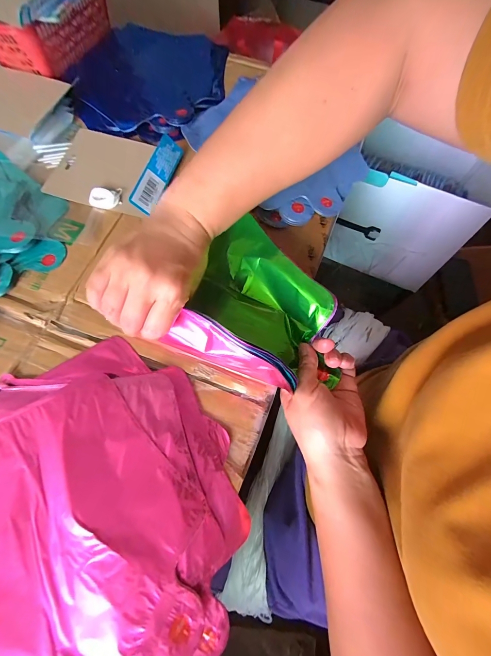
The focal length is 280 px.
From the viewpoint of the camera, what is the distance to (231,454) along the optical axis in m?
0.26

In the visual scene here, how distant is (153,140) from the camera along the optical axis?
0.40 m

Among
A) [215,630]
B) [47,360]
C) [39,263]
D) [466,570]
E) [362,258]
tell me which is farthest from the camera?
[362,258]

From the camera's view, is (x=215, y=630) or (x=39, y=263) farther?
(x=39, y=263)

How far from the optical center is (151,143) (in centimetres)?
38.9

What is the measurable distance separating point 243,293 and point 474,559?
10.27 inches

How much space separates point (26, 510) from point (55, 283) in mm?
221

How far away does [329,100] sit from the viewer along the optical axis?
0.19m

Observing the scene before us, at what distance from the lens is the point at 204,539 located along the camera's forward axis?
23.1 cm

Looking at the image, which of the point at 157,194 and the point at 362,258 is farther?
the point at 362,258

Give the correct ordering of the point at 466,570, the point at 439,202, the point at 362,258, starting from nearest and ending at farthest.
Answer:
the point at 466,570 < the point at 439,202 < the point at 362,258

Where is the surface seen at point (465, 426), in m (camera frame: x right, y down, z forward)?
(0.140, 0.063, 0.180)

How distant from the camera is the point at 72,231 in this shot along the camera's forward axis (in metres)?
0.34

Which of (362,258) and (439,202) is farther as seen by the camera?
(362,258)

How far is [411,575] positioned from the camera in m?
0.17

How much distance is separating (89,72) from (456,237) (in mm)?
683

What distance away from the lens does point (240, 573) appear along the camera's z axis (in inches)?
14.97

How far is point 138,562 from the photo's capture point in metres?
0.22

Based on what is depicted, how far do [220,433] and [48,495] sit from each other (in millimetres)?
150

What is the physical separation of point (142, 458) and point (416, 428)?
22.4 centimetres

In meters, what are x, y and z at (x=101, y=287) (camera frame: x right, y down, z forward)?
(-0.115, -0.032, 0.226)

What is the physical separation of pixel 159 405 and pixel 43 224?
26.5cm

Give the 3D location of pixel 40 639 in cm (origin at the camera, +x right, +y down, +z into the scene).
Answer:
(-15.2, 22.9, 20.9)
